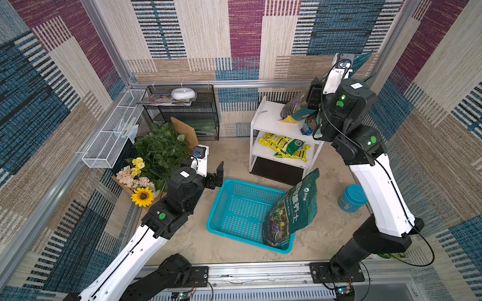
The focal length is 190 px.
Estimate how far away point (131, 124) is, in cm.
81.1
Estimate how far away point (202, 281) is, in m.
0.736
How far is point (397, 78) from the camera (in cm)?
80.6
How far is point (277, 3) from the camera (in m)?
0.712
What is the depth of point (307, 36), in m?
0.806
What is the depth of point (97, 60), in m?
0.755
